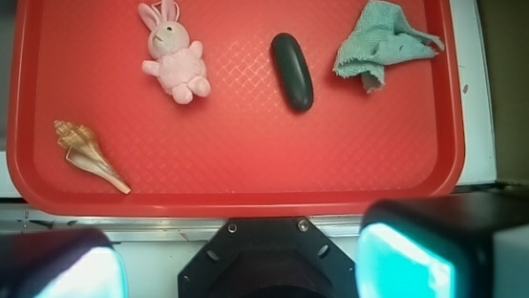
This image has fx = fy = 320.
If this photo were mirrored by mistake, on which side of the pink plush rabbit would the dark green pebble appear, left or right?
Left

If you scanned the image starting at its right edge, which would you reach last, the dark green pebble or the pink plush rabbit?
The pink plush rabbit

